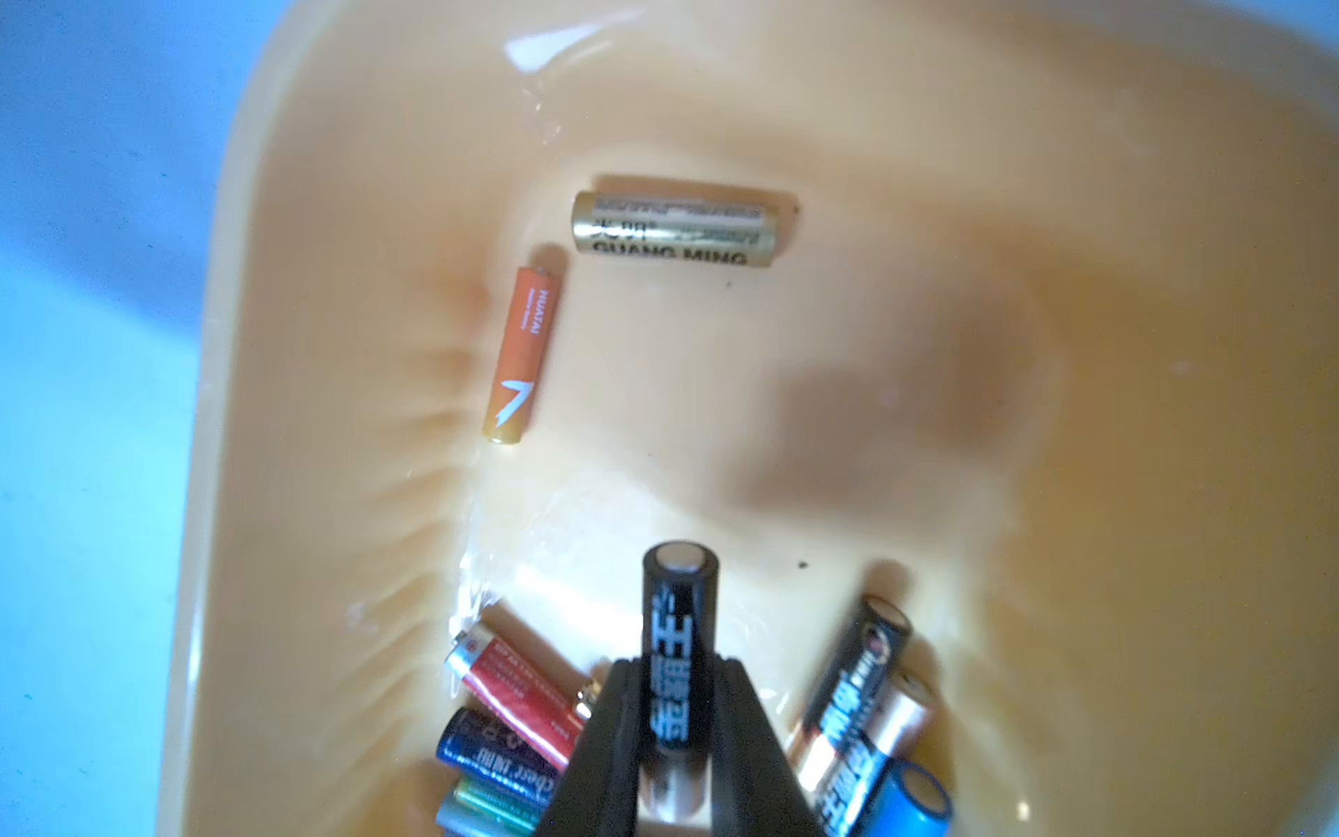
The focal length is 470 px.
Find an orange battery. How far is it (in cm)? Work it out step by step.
Position in the image: (537, 286)
Endpoints: (503, 443), (540, 270)
Size in pixels = sqrt((540 - 503)**2 + (443 - 270)**2) = 177 px
Physical size ~ 4.3 cm
Distance = focal length * physical size / size in pixels = 470 * 4.3 / 177 = 11.4 cm
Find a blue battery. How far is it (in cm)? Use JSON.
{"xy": [476, 745], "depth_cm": 13.7}
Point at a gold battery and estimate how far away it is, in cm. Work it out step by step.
Position in the image: (621, 224)
Endpoints: (572, 221), (777, 236)
Size in pixels = sqrt((777 - 572)**2 + (236 - 221)**2) = 206 px
Physical size ~ 4.7 cm
Distance = focal length * physical size / size in pixels = 470 * 4.7 / 206 = 10.7 cm
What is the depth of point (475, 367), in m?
0.13
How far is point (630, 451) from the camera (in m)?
0.13
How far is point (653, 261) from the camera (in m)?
0.12
